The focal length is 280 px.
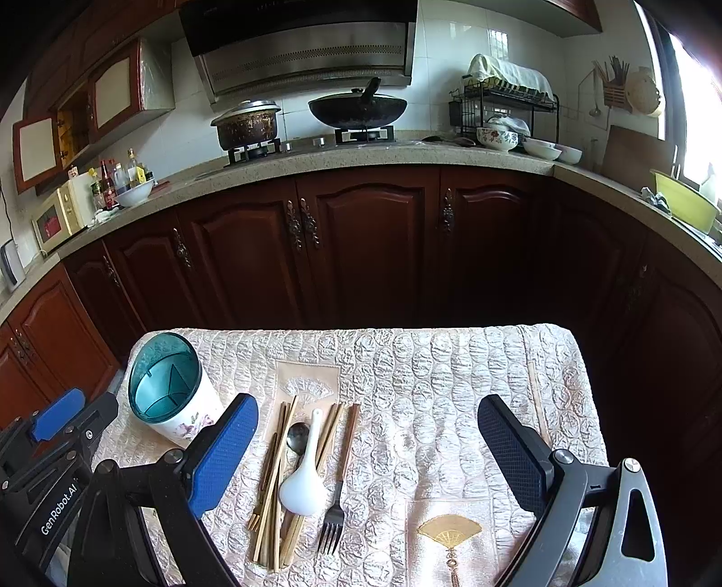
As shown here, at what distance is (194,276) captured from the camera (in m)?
0.810

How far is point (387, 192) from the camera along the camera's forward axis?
2.300 ft

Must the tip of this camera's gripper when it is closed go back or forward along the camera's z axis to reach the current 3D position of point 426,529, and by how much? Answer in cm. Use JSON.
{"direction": "forward", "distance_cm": 10.3}

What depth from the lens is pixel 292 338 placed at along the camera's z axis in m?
0.416

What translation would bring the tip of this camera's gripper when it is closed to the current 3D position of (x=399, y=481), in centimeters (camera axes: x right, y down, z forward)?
(4.1, 15.1, 15.8)

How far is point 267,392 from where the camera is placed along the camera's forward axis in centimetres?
39.4

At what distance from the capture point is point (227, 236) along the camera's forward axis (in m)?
0.742

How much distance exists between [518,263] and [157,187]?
149.5 cm

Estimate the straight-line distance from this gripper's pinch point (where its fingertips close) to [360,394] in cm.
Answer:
26.1

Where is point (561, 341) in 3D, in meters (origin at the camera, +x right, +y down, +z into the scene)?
(0.319, 0.032, 0.367)

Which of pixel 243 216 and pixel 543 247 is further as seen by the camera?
pixel 543 247

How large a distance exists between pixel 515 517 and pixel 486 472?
0.073 metres

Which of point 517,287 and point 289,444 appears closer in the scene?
point 289,444

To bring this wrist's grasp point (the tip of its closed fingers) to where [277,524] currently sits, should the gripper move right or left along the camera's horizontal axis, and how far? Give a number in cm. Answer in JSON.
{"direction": "left", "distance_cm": 9.7}

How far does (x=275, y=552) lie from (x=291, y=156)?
0.814 metres

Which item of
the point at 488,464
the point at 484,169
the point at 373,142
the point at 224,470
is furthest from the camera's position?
the point at 373,142

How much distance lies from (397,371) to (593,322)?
64.6cm

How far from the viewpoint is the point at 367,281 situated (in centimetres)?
87.9

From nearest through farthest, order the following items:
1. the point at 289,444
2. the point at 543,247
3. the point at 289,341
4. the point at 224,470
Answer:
the point at 224,470
the point at 289,444
the point at 289,341
the point at 543,247

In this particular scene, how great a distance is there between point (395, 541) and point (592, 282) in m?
0.784

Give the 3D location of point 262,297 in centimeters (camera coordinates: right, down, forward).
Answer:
(-33.8, -8.0, 89.0)

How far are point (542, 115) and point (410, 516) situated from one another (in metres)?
1.561

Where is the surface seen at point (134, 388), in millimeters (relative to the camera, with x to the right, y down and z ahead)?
(-302, 89, 266)

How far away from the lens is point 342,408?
368mm

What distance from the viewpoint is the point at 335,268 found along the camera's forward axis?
0.841 metres

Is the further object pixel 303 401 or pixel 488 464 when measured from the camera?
pixel 303 401

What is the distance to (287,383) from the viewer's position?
39.9cm
